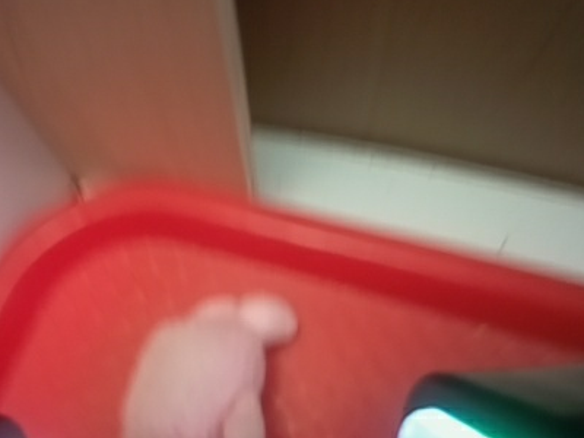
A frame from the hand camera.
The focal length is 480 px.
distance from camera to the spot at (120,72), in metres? 0.126 m.
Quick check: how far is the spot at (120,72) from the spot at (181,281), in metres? 0.070 m.
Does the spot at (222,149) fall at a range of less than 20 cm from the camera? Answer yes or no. Yes.
